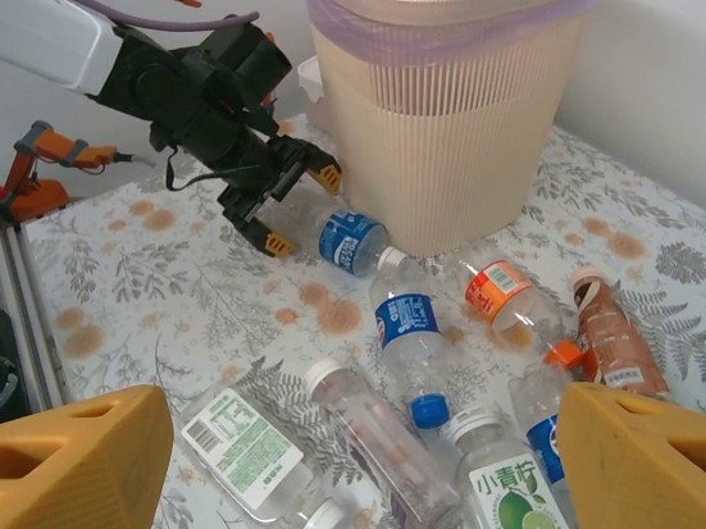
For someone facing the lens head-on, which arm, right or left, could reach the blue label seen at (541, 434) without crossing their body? left
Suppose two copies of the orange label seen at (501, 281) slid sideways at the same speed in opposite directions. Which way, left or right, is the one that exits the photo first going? right
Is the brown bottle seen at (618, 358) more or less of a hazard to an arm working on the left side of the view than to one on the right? less
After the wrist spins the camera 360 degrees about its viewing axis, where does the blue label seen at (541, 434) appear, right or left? right
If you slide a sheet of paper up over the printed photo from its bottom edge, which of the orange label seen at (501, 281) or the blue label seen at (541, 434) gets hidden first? the blue label
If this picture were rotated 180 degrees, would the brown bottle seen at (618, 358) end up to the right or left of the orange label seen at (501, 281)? left
